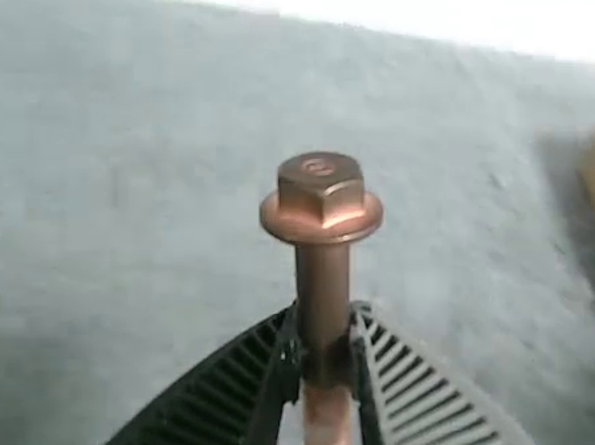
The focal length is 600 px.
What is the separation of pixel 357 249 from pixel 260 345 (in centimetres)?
20.4

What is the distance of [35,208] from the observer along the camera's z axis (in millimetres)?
319

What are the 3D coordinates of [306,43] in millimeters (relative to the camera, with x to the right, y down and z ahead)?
(7, -135, 453)

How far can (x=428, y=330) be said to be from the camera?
0.285 metres

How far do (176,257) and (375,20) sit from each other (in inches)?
10.49

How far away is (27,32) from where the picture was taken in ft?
1.401

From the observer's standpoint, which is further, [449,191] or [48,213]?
[449,191]

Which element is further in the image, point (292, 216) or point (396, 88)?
point (396, 88)

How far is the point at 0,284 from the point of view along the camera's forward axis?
0.936 feet

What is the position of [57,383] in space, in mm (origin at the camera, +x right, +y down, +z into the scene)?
(-98, 66, 253)

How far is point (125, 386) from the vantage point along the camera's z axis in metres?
0.254

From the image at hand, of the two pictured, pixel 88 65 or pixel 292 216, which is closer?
pixel 292 216

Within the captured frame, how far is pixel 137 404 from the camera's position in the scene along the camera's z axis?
0.249 m

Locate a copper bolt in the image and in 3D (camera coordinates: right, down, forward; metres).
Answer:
[321, 260], at (0.004, 0.006, 0.102)

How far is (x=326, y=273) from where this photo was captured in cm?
10.5

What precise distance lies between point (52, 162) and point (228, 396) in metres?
0.279

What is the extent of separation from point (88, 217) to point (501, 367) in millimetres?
219

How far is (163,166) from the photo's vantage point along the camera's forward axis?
1.143 feet
